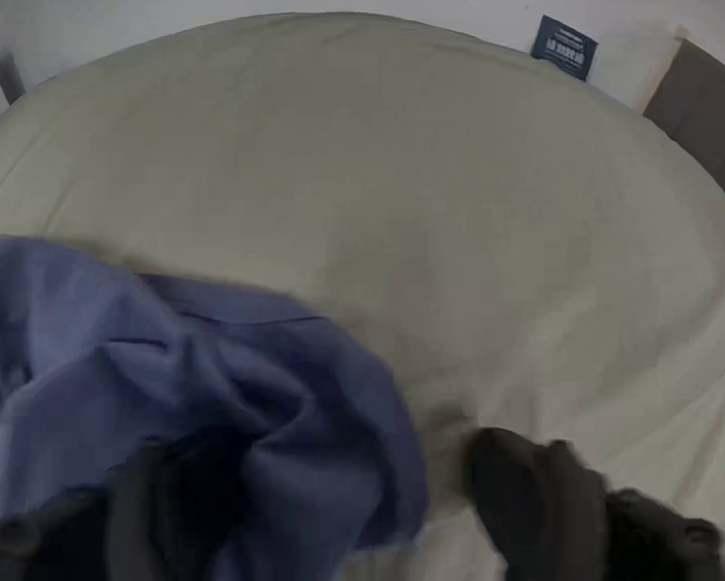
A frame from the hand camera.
- depth to the surface at (x=591, y=146): 23 centimetres.
- the surface at (x=465, y=273) compared to the surface at (x=417, y=49), nearer: The surface at (x=465, y=273).
- deeper of the surface at (x=229, y=128) and the surface at (x=133, y=395): The surface at (x=229, y=128).
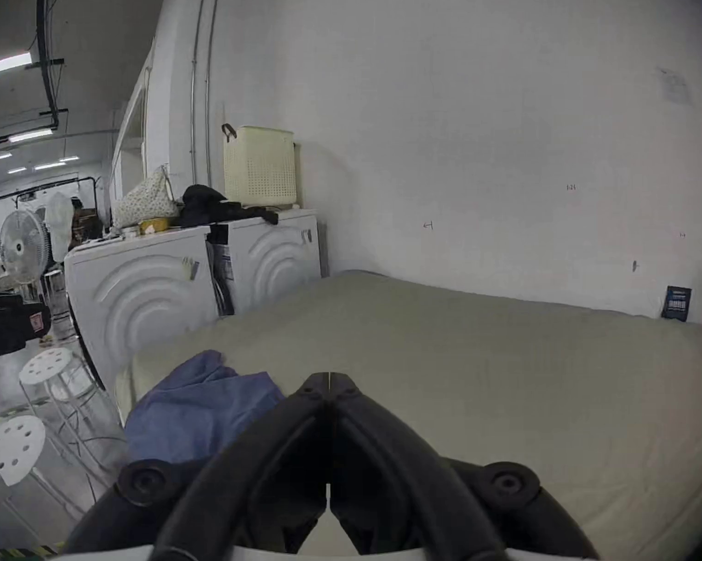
- depth to the surface at (x=181, y=239): 81 centimetres.
- the surface at (x=443, y=387) compared to the surface at (x=476, y=446), nearer: The surface at (x=476, y=446).
- deeper of the surface at (x=382, y=271) and the surface at (x=115, y=299): The surface at (x=382, y=271).
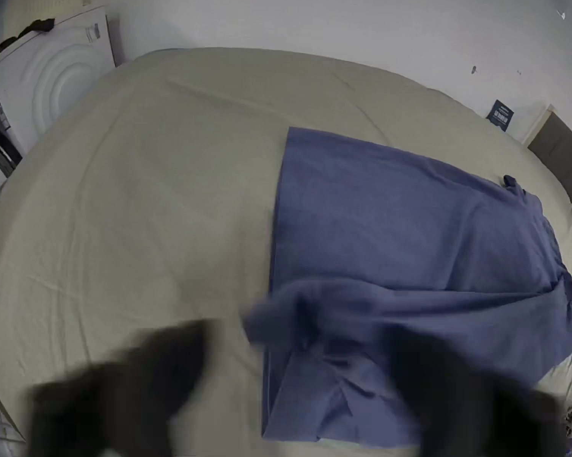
- depth to the surface at (x=137, y=265): 16 centimetres.
- the surface at (x=123, y=184) compared to the surface at (x=266, y=377), nearer: The surface at (x=266, y=377).
- deeper of the surface at (x=365, y=368) and the surface at (x=448, y=207): The surface at (x=448, y=207).
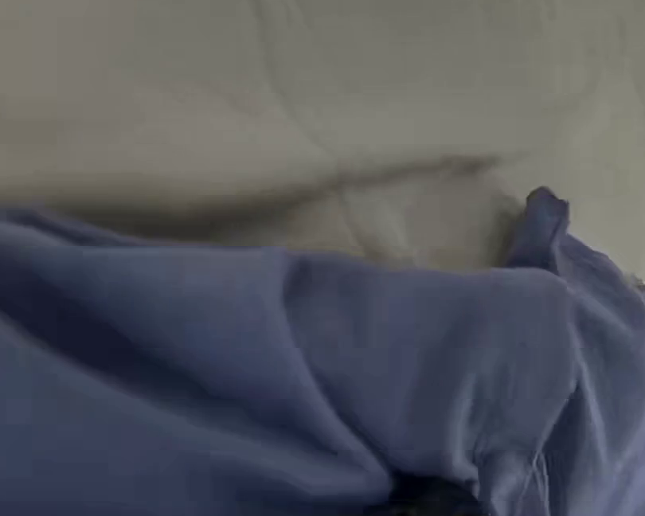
- depth to the surface at (x=150, y=439): 9 centimetres.
- the surface at (x=198, y=404) compared to the surface at (x=613, y=37), nearer: The surface at (x=198, y=404).
- deeper of the surface at (x=43, y=318) and the surface at (x=243, y=223): The surface at (x=243, y=223).
